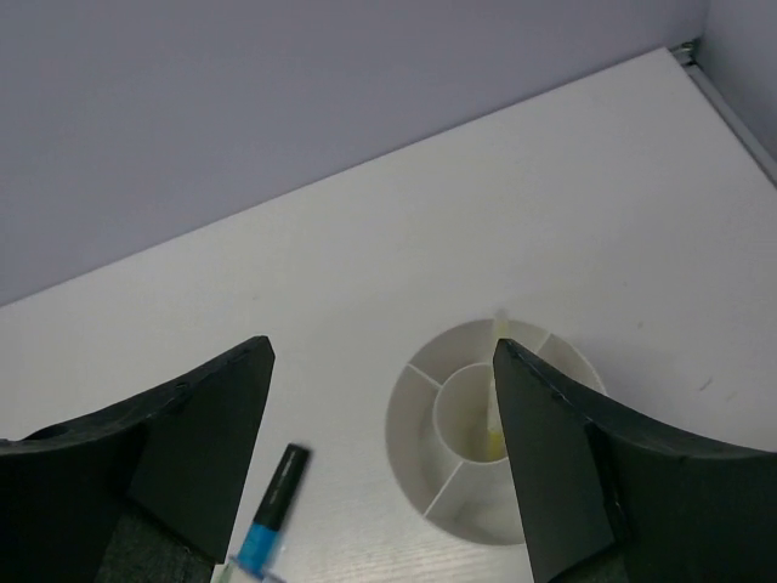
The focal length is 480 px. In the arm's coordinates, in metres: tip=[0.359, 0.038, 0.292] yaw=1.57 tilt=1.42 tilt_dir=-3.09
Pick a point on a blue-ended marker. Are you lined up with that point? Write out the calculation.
Blue-ended marker: pixel (255, 553)
Where the gripper would land if lowered straight down: (524, 483)
Offset right in the picture ~ -0.230 m
Offset up in the picture ~ -0.047 m
Picture right, in the arm's axes = (cos(yaw), sin(yaw)) = (cos(1.57), sin(1.57)) = (0.001, 1.000)
Picture up, in the arm's axes = (-sin(yaw), cos(yaw)) = (-1.000, 0.001)
Move = offset right * picture right + offset up * picture up = -0.230 * (0.001, 1.000) + (-0.047) * (-1.000, 0.001) = (0.047, -0.230) m
Goal = tip + move = (0.359, 0.038) + (0.047, -0.230) = (0.406, -0.192) m
Distance to move = sqrt(0.047**2 + (-0.230)**2) = 0.235 m
Lined up (within 0.02 m)? 0.235 >= 0.02, so no
